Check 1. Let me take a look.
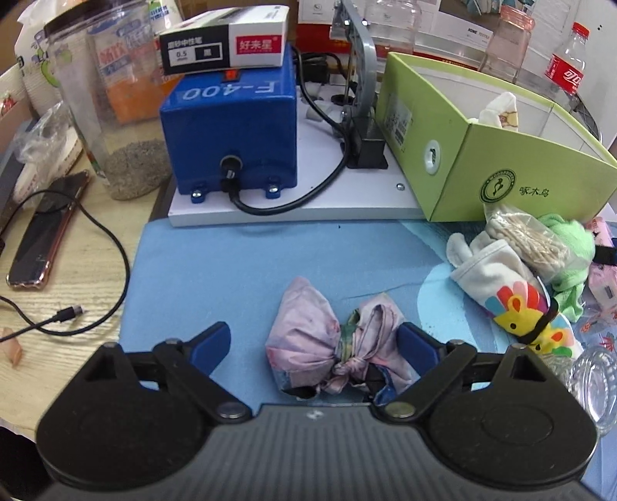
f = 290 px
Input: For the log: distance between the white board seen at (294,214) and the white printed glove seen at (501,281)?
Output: ~6.2 inches
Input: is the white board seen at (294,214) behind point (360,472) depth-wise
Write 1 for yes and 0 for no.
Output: 1
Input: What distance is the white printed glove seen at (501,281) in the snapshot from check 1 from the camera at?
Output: ~6.5 inches
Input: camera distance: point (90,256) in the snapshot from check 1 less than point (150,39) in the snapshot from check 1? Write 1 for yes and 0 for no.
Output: 0
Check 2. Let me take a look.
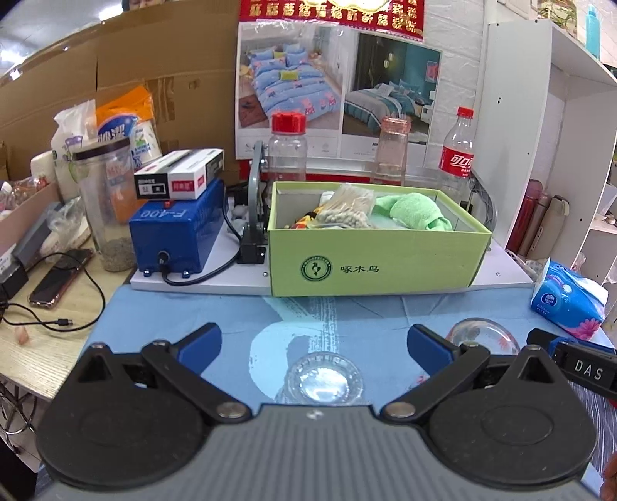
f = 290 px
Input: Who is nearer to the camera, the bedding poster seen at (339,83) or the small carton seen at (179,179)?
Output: the small carton
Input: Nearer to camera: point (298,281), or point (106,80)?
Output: point (298,281)
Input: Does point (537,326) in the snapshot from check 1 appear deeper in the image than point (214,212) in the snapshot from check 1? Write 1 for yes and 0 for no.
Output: 0
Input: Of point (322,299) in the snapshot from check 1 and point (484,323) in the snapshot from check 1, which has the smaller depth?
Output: point (322,299) in the snapshot from check 1
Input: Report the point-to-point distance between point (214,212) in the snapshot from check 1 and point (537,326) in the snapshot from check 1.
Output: ~9.8 inches
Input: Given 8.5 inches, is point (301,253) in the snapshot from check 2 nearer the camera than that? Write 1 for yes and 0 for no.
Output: 0
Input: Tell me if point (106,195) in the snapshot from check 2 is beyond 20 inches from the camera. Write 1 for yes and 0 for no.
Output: 0
